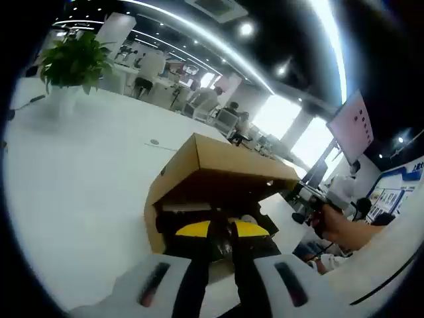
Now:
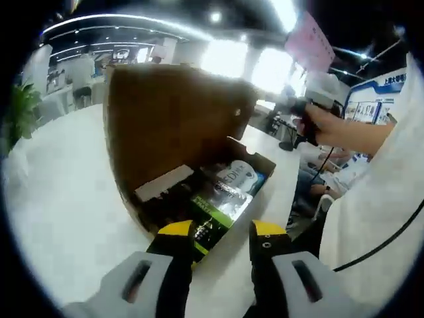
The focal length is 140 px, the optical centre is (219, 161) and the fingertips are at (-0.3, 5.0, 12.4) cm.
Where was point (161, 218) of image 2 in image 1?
[170, 229]
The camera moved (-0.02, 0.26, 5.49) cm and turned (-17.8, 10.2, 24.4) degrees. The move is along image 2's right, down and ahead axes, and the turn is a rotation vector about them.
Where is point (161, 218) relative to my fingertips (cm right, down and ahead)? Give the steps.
Same point in image 1: (170, 229)
Lens distortion: too large to triangulate
Depth ≈ 17.0 cm
Right of the camera ≈ -8.0 cm
Down from the camera ≈ 7.8 cm
Offset = (right, down, depth) − fingertips = (-8.0, 7.8, 17.0) − (-0.3, 5.0, 12.4) = (-7.7, 2.8, 4.6) cm
Between the fingers? no
